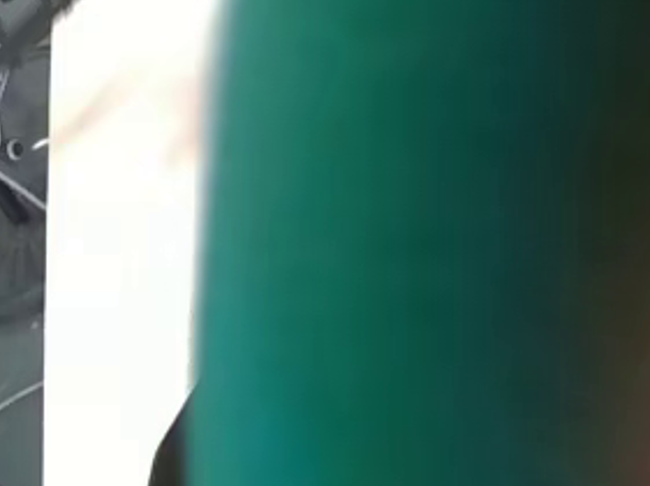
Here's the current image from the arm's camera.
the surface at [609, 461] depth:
63 mm
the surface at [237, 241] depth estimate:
63 mm
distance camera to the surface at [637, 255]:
60 mm
